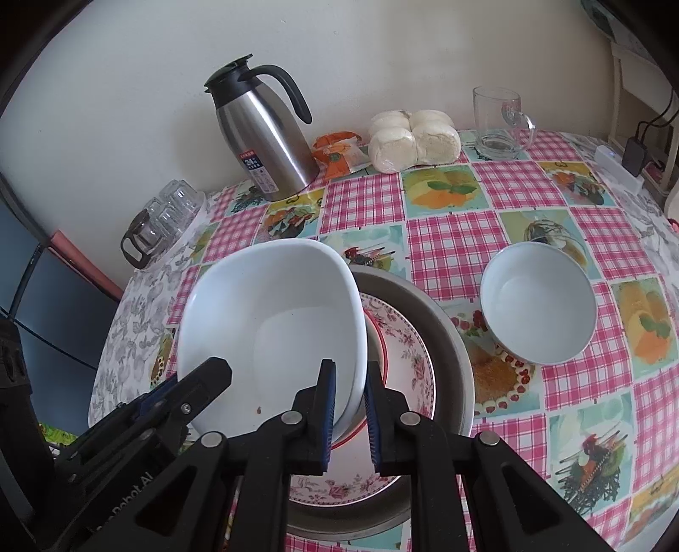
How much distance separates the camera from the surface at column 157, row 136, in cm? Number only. 45.0
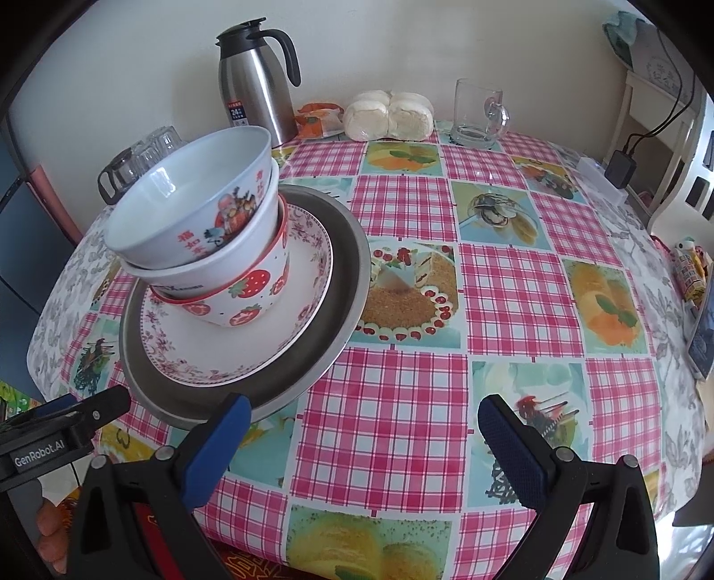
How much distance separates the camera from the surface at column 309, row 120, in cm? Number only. 38.9
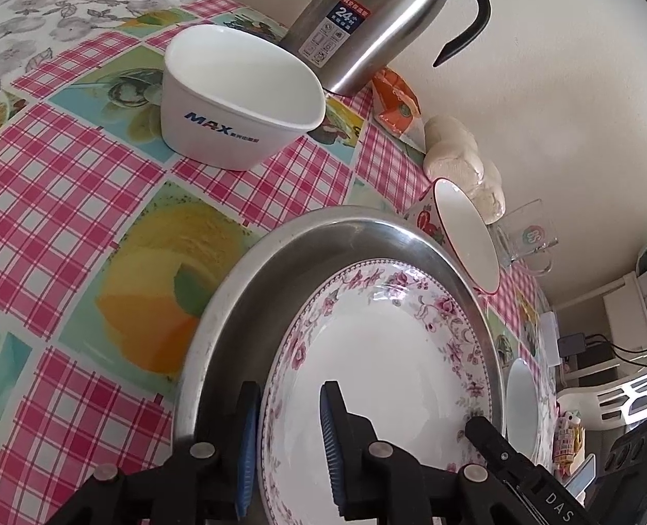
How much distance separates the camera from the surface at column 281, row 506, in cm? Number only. 10.0
